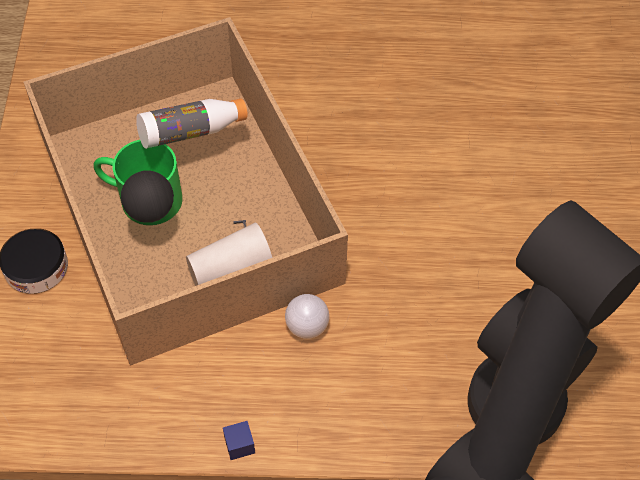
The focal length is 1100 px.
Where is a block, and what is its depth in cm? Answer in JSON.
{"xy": [239, 440], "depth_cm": 130.3}
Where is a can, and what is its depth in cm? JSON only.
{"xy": [33, 260], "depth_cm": 143.1}
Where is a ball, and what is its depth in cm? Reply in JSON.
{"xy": [147, 196], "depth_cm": 136.6}
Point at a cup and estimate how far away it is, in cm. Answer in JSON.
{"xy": [229, 254], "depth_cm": 140.0}
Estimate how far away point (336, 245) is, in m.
1.36
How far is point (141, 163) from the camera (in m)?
1.51
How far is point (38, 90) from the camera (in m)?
1.50
